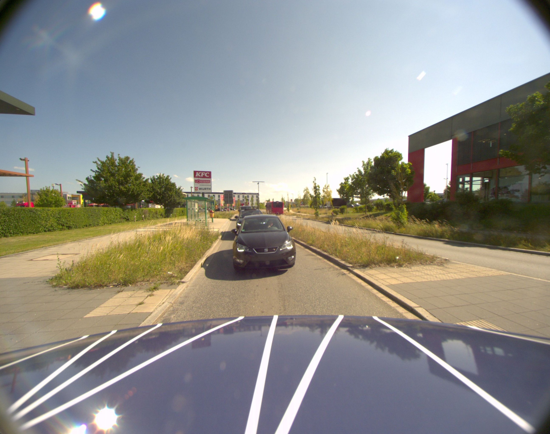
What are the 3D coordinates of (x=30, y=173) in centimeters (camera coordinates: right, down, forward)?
(-2129, -396, 1673)

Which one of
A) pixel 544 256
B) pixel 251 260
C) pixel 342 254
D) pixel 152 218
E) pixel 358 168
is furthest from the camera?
pixel 358 168

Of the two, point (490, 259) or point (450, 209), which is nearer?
point (490, 259)

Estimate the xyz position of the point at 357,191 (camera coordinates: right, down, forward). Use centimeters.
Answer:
(1203, -402, 2851)

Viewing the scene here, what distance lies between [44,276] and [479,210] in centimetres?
2391

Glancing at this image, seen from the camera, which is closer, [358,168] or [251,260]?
[251,260]

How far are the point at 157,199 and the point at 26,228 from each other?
18.3 metres

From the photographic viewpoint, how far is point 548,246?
290 inches

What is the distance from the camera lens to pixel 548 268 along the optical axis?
545 centimetres

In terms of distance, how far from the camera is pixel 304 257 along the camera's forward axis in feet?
22.5

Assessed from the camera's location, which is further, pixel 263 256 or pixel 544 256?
pixel 544 256

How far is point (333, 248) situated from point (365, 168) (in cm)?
2606

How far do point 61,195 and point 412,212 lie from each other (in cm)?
5061

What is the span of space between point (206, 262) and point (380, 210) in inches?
1287

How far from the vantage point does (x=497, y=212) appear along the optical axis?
1508 centimetres

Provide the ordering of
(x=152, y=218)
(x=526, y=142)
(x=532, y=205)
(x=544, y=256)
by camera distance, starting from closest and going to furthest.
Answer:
(x=544, y=256)
(x=526, y=142)
(x=532, y=205)
(x=152, y=218)

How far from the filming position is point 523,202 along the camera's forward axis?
57.1 feet

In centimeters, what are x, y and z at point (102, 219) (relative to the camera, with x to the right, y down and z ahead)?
(-1367, -1, 1521)

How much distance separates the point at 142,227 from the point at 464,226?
24757 millimetres

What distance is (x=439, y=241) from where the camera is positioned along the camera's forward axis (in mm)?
9769

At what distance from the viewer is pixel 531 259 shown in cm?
655

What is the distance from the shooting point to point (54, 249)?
747 centimetres

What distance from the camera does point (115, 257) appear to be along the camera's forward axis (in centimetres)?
544
